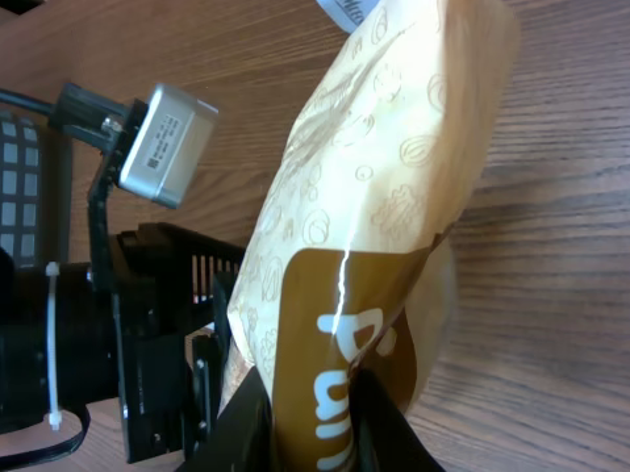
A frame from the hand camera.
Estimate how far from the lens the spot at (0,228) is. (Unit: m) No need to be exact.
0.49
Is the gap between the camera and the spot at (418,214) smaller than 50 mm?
Nope
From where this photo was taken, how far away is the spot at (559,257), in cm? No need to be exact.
24
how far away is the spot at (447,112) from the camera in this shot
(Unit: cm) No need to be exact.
7
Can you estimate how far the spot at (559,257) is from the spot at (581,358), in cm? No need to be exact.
6
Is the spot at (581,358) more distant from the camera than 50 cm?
Nope
